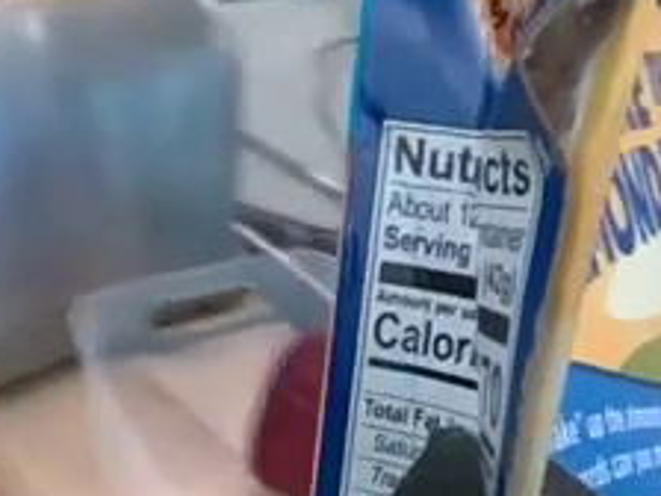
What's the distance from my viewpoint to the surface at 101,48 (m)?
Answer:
0.483
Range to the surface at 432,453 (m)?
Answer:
0.098
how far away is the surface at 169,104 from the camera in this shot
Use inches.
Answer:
19.9
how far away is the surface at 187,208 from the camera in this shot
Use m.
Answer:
0.538
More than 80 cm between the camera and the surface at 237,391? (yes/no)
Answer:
No
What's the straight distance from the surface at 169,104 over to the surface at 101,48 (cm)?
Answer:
4.3
